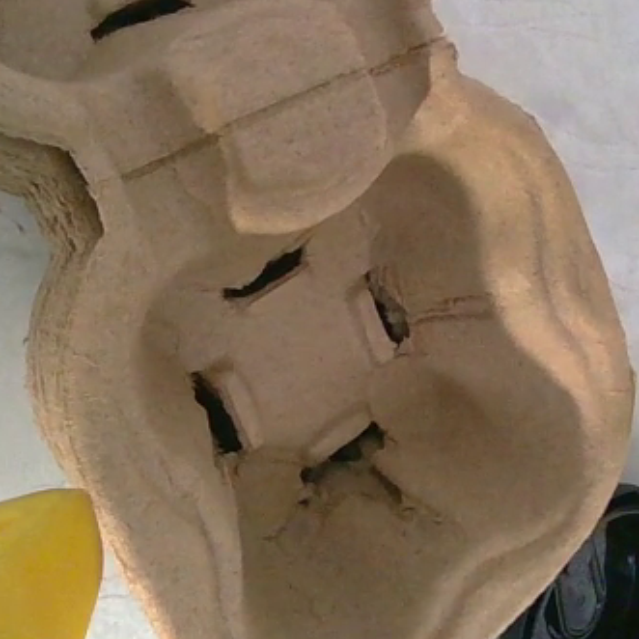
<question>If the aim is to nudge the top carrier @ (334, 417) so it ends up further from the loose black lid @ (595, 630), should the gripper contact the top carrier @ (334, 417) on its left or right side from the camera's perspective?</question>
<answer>right</answer>
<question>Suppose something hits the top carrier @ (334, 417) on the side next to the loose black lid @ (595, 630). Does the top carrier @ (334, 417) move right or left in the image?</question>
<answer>left</answer>
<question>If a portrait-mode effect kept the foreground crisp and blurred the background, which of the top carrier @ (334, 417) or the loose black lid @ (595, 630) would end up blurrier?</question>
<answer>the loose black lid</answer>
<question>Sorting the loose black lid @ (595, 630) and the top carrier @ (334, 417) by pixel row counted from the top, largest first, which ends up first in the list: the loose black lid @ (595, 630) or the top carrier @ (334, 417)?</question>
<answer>the loose black lid</answer>
